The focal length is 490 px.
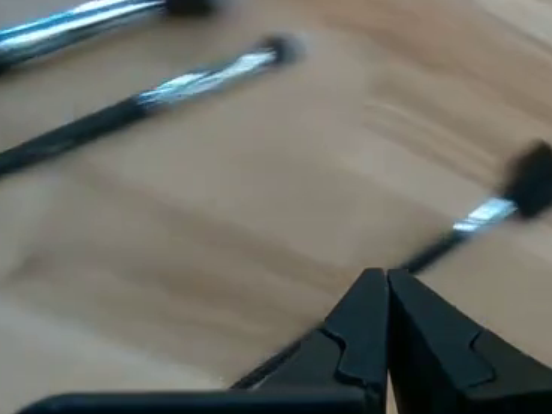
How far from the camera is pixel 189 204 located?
176 mm

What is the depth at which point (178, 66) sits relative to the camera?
0.568 feet

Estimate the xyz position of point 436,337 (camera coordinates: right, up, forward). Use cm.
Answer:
(2.4, -1.9, 7.0)

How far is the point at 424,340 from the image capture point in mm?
70

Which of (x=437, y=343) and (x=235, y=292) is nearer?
(x=437, y=343)

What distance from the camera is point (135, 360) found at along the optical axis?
18.0 centimetres

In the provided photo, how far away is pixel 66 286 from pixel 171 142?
0.061 m

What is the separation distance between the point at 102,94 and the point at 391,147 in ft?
0.335

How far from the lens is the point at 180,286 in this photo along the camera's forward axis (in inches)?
7.01

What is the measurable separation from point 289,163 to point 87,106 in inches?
2.78

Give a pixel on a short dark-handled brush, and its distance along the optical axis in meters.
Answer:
[494,209], 0.177 meters

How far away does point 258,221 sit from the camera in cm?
17.7

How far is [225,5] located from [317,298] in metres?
0.109

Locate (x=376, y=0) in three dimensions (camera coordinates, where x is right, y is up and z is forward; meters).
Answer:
(0.037, 0.075, 0.172)

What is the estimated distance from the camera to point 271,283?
17.8 centimetres

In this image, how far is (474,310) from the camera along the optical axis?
180 mm

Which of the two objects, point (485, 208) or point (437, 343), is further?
point (485, 208)
